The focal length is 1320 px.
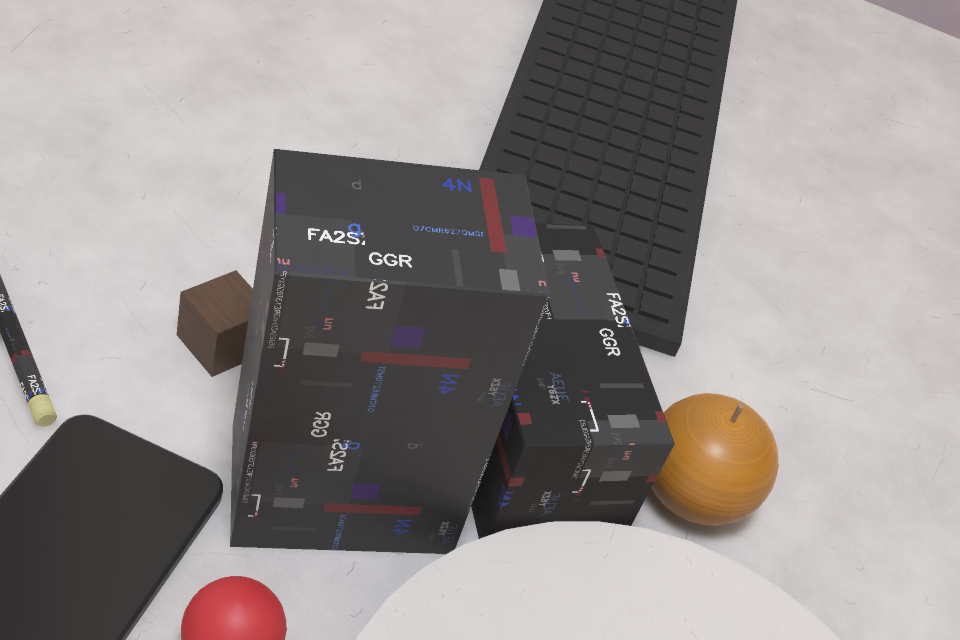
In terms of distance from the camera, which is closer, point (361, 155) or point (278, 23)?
point (361, 155)

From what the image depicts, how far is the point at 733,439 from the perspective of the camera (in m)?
0.582

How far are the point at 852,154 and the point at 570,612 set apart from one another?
43.5cm

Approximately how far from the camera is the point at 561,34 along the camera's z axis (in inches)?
33.44

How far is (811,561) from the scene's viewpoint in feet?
2.023

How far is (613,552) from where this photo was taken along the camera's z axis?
0.570m

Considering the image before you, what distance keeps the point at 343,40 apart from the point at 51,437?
1.171ft

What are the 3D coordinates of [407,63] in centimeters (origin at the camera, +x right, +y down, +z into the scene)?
(-4.5, -15.9, 81.8)

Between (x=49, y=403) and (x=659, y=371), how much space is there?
11.83 inches

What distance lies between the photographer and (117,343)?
2.009 feet

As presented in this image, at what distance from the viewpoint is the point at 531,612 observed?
1.805ft

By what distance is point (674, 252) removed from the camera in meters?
0.727

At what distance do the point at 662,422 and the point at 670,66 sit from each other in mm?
369

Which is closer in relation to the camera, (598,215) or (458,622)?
(458,622)

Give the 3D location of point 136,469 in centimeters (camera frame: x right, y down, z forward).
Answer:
(-14.5, 6.3, 55.7)

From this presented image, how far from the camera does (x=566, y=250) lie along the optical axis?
2.008 ft

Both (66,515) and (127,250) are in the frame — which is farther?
(127,250)
